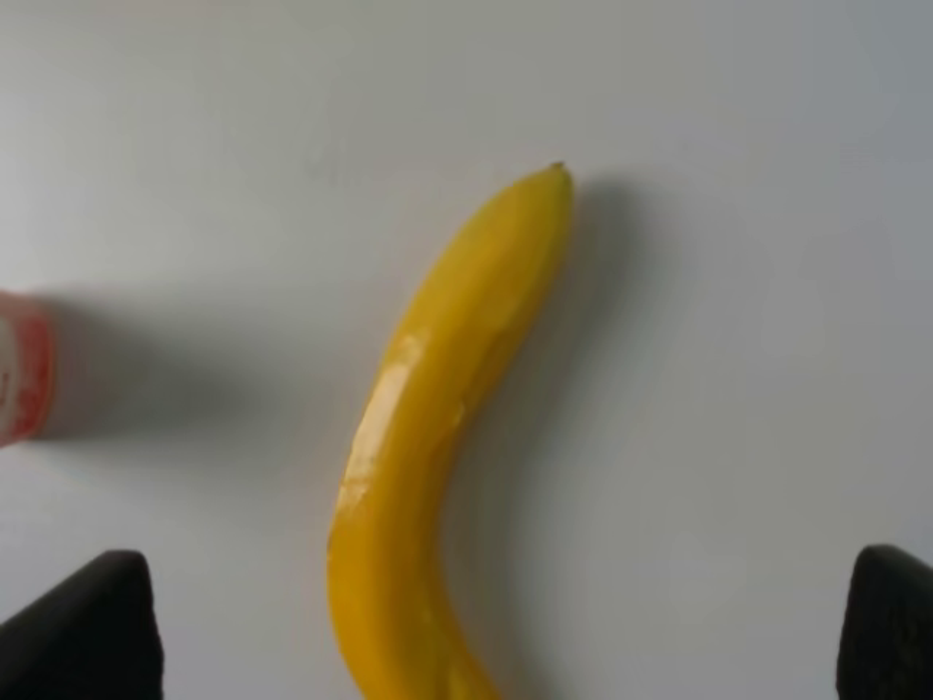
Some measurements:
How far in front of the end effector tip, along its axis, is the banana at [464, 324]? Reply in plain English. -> The remaining forward travel before the fingers are even with the banana at [464, 324] is 13.9 cm.
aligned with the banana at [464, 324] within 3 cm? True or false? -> true
